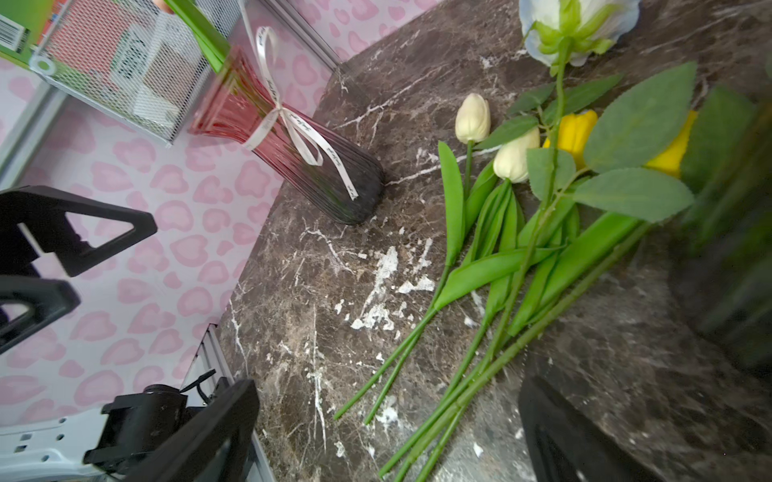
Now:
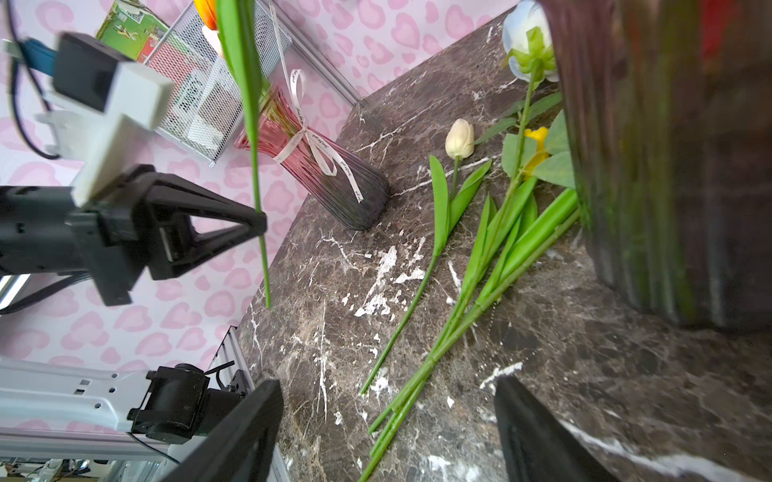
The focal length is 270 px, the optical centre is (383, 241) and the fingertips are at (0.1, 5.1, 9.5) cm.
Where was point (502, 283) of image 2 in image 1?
[543, 312]
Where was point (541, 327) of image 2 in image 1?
[593, 369]
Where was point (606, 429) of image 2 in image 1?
out of view
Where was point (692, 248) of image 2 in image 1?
out of view
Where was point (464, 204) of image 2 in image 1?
[481, 201]
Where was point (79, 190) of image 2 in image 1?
out of view
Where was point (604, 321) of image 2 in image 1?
[683, 372]
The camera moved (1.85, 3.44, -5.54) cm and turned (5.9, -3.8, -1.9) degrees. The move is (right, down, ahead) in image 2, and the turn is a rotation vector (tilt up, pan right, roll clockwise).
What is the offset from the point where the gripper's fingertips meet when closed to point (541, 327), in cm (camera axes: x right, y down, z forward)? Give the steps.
Match in image 1: (593, 369)
Lens distortion: small
Corrected for the turn = (593, 369) rotated by (-5.9, 3.8, 1.9) degrees = (632, 422)
Parallax in y = 422 - 327 = 95 px
Pixels from centre = 422 - 241 = 181 px
Depth = (focal length * move down - pixels from centre * move ahead) / parallax = (270 * 3.44 - 181 * (-5.54)) / 95 = (928.8 - (-1002.74)) / 95 = 1931.54 / 95 = 20.3 cm
Right of the camera: about 11.9 cm
Down from the camera: about 6.0 cm
Offset = (right, down, depth) - fingertips = (11.9, 6.0, 20.3) - (0.1, 5.1, 9.5) = (11.8, 0.9, 10.8) cm
Between the fingers? no
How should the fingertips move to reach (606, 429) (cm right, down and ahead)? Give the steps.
Match in image 1: out of view, so can't triangulate
Depth by eye: about 15.8 cm
Right of the camera: about 13.1 cm
Down from the camera: about 10.3 cm
Offset = (right, down, depth) - fingertips = (13.1, 10.3, 15.8) - (0.1, 5.1, 9.5) = (13.0, 5.2, 6.3) cm
Between the fingers? no
